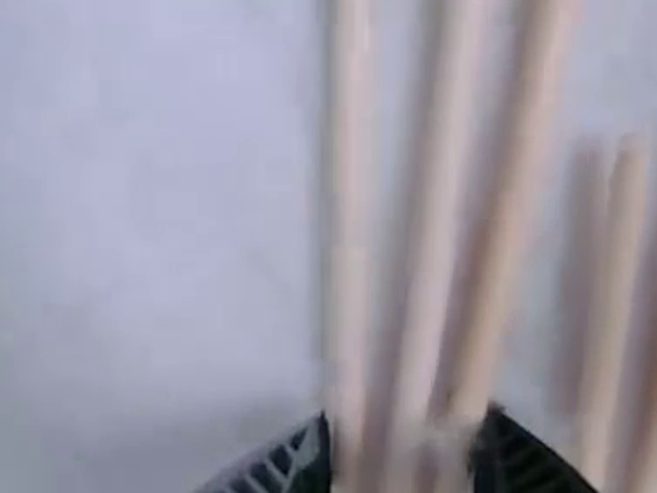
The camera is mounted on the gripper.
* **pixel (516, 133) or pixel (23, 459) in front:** pixel (516, 133)
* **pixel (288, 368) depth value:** 13.7 centimetres
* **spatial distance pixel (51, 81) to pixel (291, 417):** 6.9 centimetres
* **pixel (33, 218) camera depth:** 13.9 centimetres
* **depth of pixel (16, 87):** 13.6 centimetres
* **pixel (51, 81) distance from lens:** 13.5 centimetres
